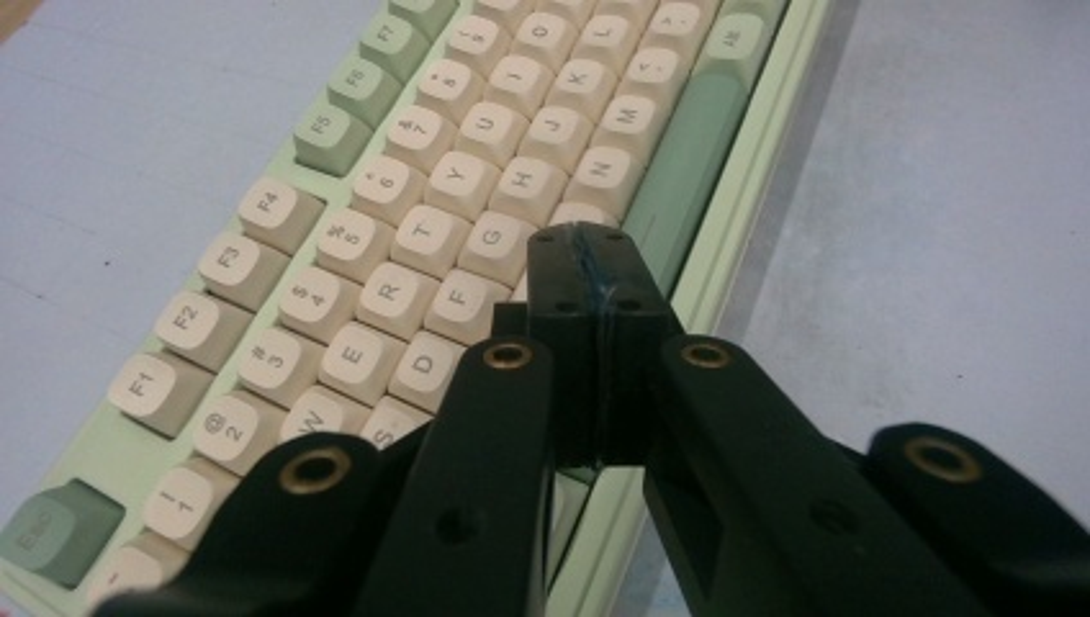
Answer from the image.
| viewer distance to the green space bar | 14.7 cm. |
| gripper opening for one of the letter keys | 1.7 cm. |
